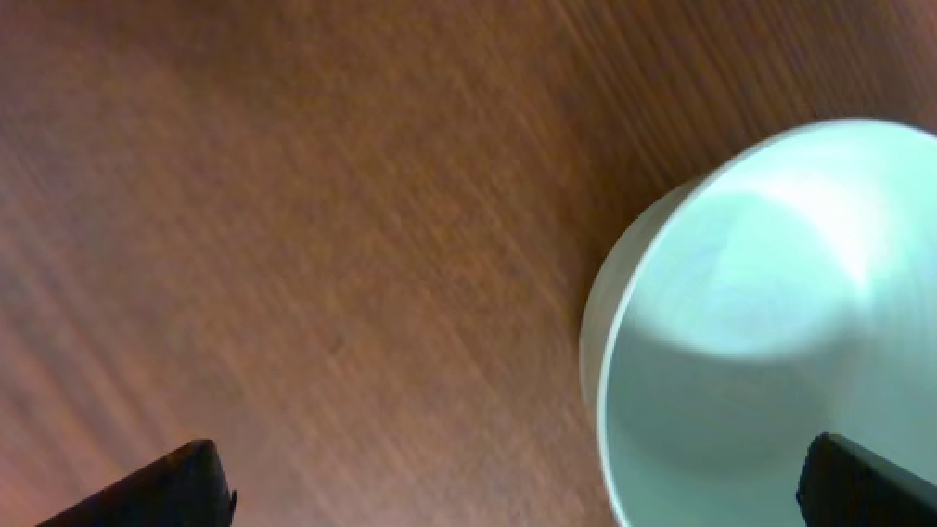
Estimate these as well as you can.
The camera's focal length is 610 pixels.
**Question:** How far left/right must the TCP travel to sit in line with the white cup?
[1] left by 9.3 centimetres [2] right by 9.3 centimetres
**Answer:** 2

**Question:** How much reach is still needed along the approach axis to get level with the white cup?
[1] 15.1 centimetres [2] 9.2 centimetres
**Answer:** 2

